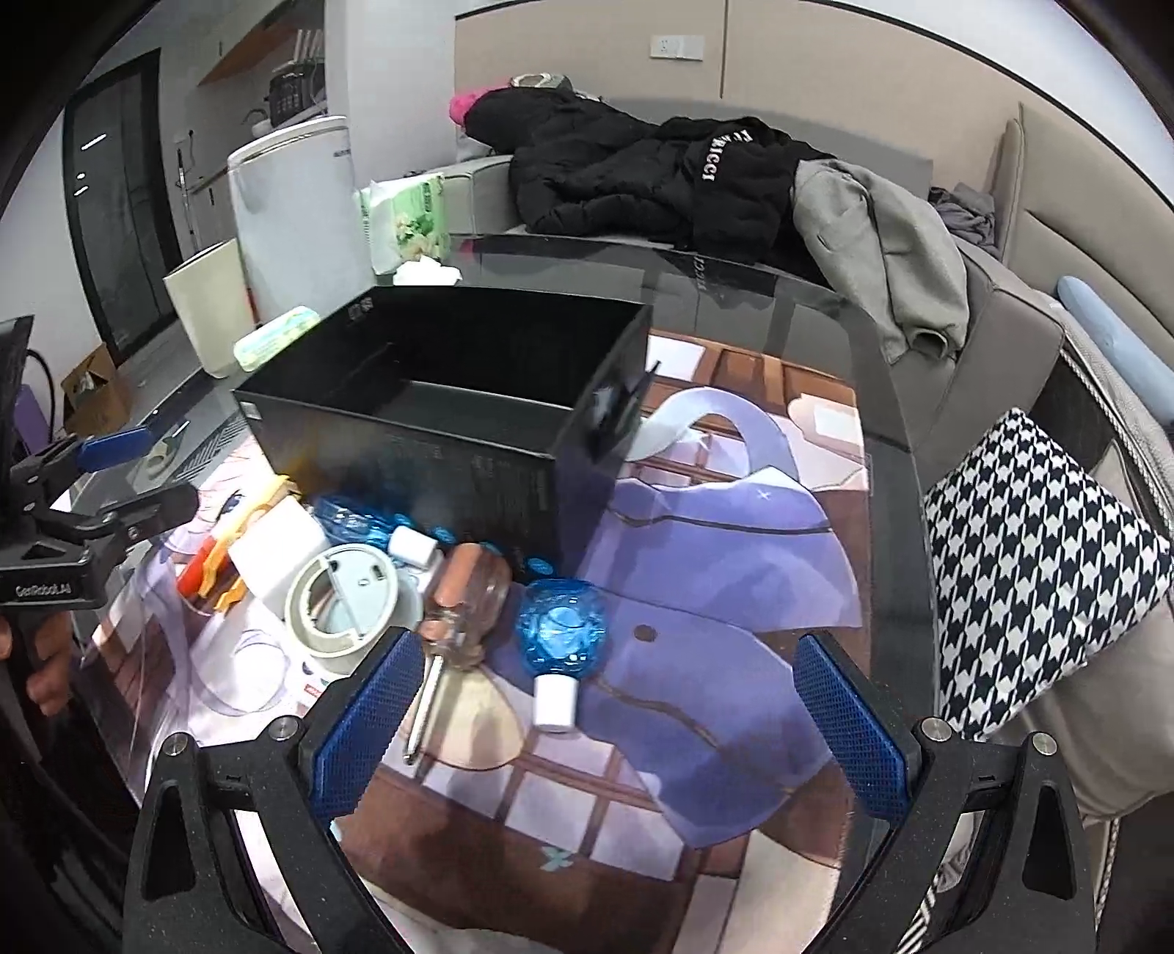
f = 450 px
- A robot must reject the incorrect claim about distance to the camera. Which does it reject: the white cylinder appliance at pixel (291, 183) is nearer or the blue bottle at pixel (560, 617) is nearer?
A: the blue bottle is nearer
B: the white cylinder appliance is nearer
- B
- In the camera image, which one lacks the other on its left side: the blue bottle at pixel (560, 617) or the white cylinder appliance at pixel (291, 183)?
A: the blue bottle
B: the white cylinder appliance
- B
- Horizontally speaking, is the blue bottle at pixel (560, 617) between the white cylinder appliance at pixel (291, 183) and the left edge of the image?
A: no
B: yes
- A
